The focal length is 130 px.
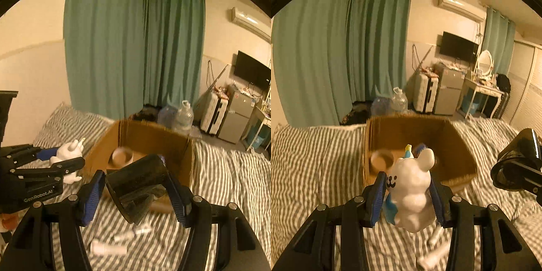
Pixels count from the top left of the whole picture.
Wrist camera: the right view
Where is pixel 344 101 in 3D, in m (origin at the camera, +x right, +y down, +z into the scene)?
(-0.894, -0.496, 1.653)

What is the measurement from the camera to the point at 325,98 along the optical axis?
110.5 cm

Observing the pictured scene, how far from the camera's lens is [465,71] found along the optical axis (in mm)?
2042

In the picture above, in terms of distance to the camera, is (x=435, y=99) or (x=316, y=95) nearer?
(x=316, y=95)

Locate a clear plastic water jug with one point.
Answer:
[399, 100]

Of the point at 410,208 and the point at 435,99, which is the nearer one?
the point at 410,208

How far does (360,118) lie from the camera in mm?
1729

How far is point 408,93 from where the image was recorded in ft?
7.249

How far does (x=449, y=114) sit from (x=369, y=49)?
5.759 feet

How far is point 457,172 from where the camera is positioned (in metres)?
0.359

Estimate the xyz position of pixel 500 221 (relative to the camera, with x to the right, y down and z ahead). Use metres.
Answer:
(0.054, 0.048, 0.046)

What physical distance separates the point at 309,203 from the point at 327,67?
131.4 centimetres

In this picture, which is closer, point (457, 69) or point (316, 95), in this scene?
point (316, 95)

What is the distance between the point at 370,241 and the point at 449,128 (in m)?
0.405

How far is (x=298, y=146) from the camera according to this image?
1.327 feet

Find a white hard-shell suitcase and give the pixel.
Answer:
(425, 91)

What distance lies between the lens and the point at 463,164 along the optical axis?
1.101 ft

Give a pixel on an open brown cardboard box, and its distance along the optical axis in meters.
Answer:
(457, 146), 0.366 meters

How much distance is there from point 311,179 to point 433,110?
2025 mm

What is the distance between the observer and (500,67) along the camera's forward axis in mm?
1932

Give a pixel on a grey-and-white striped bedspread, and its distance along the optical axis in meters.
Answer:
(307, 166), 0.357 meters
